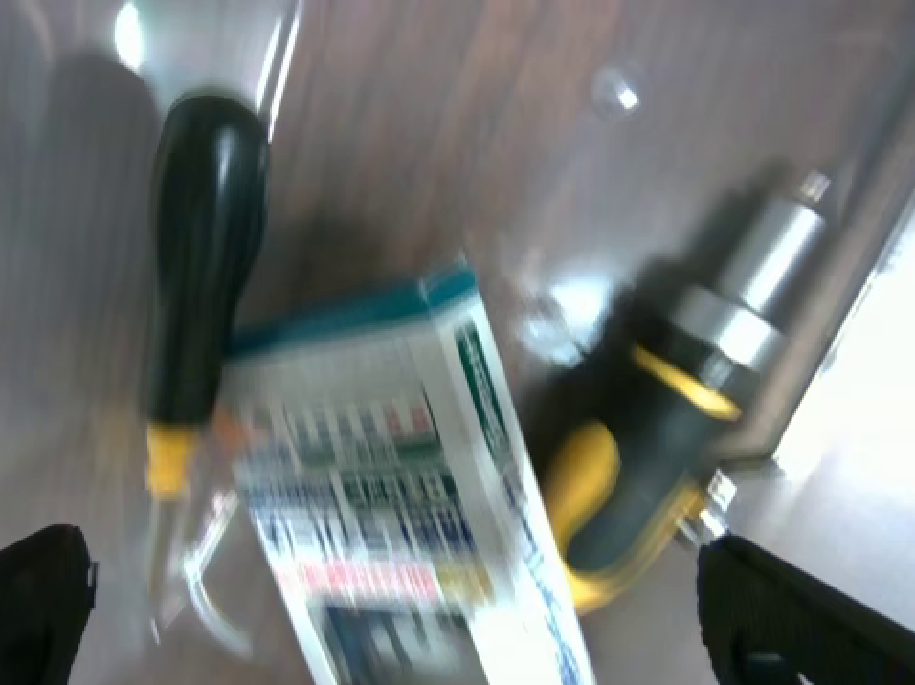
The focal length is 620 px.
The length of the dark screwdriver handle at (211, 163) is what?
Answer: 0.074 m.
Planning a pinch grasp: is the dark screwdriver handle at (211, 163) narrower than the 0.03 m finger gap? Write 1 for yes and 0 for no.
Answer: 1
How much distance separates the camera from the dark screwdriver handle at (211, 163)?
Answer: 0.121 m.
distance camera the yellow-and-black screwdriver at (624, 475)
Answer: 0.143 m.
